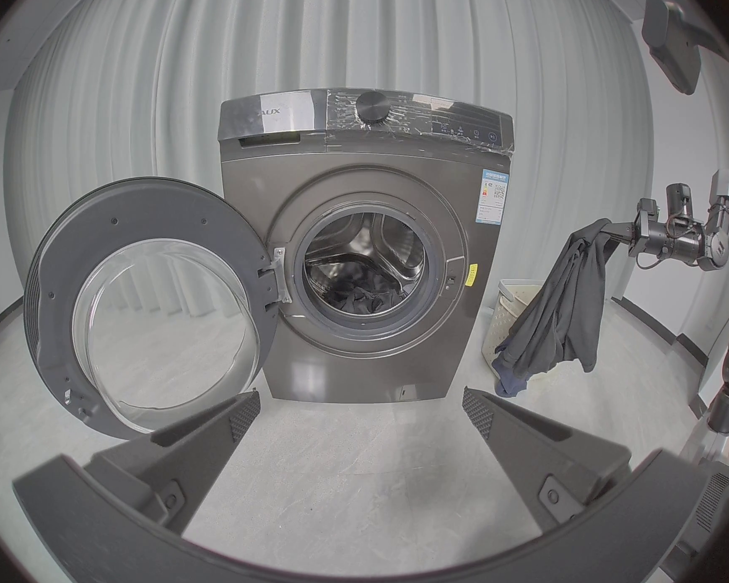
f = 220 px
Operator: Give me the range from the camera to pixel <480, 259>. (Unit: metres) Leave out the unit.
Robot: 0.46
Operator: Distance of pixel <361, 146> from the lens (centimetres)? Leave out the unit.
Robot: 34
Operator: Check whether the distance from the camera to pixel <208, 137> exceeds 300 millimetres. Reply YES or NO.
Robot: YES
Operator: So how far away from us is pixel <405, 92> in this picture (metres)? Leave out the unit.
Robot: 0.30
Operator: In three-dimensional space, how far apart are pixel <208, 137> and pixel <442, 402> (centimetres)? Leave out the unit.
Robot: 140
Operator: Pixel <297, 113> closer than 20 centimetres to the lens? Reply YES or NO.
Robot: NO
